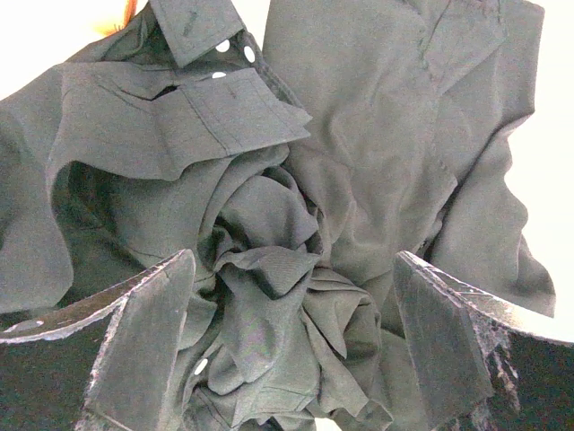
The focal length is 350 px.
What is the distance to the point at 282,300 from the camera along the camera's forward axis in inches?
7.09

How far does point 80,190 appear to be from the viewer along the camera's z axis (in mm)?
210

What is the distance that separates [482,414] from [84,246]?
22.6 centimetres

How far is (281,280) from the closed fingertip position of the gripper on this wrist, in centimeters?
3.2

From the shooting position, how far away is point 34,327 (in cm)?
7.3

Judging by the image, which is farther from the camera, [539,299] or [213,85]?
[539,299]

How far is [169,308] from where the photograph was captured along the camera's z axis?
12.1cm

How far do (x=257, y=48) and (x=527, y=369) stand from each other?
25.7 centimetres

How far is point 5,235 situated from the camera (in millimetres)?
202

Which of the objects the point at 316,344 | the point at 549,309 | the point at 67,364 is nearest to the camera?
the point at 67,364

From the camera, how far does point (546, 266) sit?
0.426 meters

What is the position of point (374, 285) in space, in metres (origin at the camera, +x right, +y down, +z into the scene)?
(0.066, 0.055, 0.280)

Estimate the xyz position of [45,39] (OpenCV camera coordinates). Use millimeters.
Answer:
(-176, -127, 248)

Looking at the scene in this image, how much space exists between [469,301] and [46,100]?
236 millimetres

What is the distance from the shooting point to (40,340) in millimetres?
61

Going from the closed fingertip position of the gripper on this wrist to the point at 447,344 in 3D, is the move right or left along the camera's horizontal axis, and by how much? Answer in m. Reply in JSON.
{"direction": "right", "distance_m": 0.042}

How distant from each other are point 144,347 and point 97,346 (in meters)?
0.026

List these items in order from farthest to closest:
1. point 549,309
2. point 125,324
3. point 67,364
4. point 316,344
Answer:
point 549,309 → point 316,344 → point 125,324 → point 67,364

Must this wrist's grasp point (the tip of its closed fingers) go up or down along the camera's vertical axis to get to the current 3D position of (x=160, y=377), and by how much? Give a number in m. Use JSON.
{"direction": "down", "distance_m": 0.033}

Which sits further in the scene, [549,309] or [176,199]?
[549,309]

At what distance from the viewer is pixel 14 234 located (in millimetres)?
201

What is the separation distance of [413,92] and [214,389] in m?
0.315

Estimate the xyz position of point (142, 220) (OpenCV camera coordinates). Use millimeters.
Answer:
(-81, 2, 188)

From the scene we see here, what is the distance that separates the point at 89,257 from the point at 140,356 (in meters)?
0.150

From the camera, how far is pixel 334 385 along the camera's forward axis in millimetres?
251

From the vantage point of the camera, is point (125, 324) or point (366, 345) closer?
point (125, 324)

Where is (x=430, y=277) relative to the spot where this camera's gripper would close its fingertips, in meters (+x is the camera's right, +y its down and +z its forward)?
(0.043, 0.000, -0.038)
